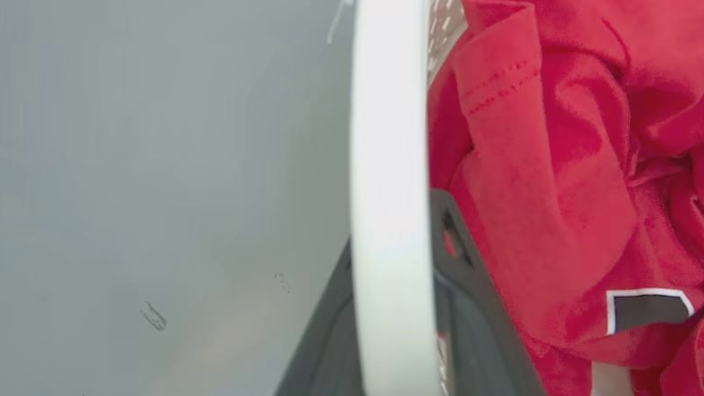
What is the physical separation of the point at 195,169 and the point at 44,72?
99 mm

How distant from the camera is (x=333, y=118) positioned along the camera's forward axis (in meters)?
0.24

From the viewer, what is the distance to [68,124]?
0.789ft

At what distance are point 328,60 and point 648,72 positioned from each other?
0.16 m

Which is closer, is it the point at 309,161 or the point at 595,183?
the point at 595,183

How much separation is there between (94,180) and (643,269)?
10.00 inches

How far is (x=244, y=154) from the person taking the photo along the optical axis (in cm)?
23.7

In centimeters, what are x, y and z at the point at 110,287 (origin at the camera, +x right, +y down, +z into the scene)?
(-12.0, 4.5, 23.1)

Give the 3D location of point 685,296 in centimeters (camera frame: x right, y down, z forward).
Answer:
(11.8, 3.5, 14.4)

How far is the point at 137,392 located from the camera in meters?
0.23

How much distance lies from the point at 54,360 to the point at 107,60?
0.16 m

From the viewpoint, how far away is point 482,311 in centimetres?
6.5

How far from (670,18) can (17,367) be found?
313 mm

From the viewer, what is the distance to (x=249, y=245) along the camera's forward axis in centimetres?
23.2

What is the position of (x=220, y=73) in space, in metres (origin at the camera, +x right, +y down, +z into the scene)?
(-0.071, -0.068, 0.242)

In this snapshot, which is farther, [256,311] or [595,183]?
[256,311]

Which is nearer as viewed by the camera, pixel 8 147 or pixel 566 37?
pixel 566 37

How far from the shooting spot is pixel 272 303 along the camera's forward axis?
0.23 m

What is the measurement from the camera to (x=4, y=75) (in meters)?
0.24

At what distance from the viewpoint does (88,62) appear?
24.4 cm

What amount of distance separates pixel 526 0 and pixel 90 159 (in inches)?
8.78
